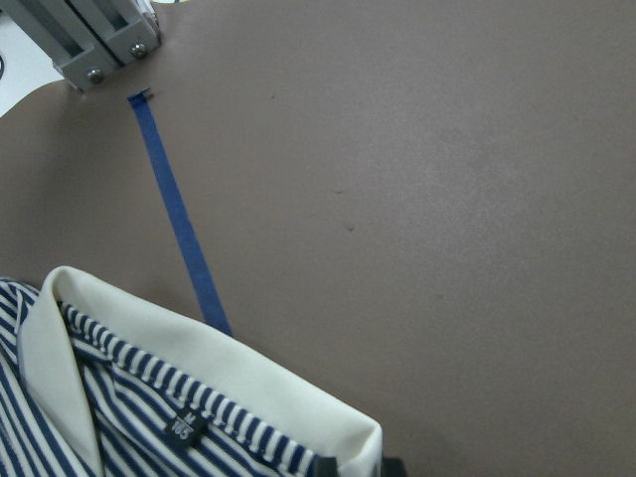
Q1. The point at x=17, y=416 is how far from the point at x=441, y=374, in inches? Roughly is fine. Answer in a sentence.
A1. distance from the point at x=441, y=374 to the point at x=17, y=416 is roughly 7 in

Q2. Which of these is closer to the viewer: the point at x=563, y=457 or the point at x=481, y=229? Answer in a sentence.
A2. Checking the point at x=563, y=457 against the point at x=481, y=229, the one with less depth is the point at x=563, y=457.

Q3. Is the separation between the point at x=513, y=362 and the camera under 20 in? Reply YES or NO.
A3. YES

